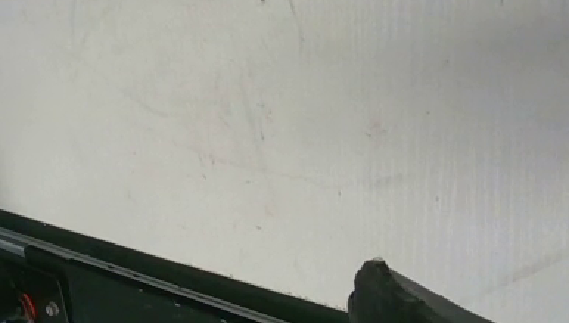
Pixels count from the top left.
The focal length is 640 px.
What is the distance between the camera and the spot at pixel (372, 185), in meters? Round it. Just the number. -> 0.34
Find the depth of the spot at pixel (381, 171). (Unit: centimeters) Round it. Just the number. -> 33
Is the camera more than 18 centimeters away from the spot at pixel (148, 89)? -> Yes.
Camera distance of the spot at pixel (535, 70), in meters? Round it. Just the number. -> 0.28
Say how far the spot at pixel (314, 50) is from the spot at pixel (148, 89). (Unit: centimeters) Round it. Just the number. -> 13
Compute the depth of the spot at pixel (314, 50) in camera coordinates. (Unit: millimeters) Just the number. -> 334
